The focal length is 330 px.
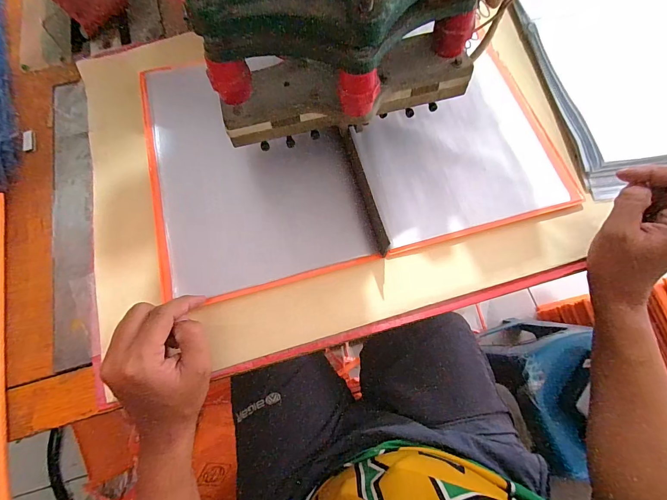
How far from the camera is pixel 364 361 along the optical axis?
50.5 cm

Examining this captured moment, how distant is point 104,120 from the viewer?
440mm

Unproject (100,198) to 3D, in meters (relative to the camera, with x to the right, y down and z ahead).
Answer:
(-0.287, -0.063, 0.406)

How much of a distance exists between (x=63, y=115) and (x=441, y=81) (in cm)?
49.5

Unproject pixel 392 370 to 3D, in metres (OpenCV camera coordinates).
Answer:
(0.087, 0.179, 0.490)

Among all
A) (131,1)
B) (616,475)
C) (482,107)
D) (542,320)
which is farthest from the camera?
(542,320)

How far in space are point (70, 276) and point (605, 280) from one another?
574 mm

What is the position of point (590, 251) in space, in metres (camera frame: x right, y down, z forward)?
(0.272, 0.002, 0.349)

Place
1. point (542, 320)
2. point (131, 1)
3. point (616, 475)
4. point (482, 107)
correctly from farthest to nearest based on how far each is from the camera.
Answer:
point (542, 320) > point (131, 1) > point (482, 107) > point (616, 475)

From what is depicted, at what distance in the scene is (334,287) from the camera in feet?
1.21

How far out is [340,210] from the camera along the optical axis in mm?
388

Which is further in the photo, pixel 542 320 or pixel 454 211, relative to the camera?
pixel 542 320

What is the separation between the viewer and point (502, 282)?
361mm

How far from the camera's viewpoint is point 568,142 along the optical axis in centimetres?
40.8

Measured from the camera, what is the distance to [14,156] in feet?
1.38

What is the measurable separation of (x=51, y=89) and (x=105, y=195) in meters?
0.21

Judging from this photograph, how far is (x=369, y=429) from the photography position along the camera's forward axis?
45.2cm

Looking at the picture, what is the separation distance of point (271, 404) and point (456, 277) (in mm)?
322

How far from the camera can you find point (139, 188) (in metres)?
0.40

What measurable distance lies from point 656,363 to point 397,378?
0.935 ft

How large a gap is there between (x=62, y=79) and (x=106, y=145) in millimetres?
151

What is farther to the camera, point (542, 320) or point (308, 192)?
point (542, 320)
